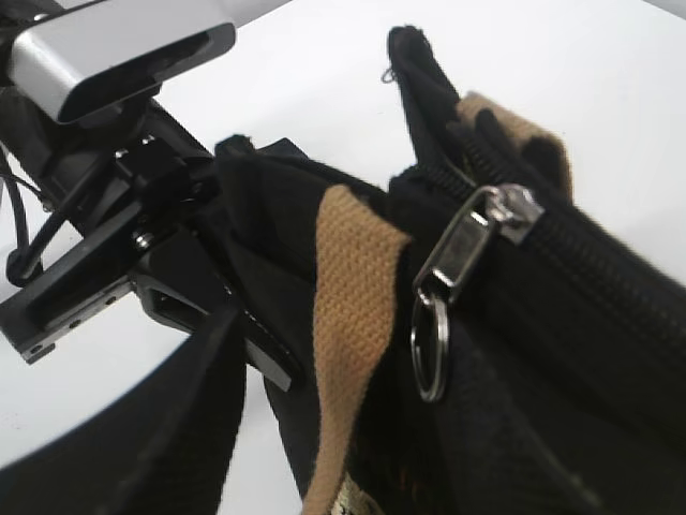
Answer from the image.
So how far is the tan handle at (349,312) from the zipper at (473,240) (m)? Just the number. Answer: 0.040
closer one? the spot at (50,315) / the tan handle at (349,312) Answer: tan handle at (349,312)
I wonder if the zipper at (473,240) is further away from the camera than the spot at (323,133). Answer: No
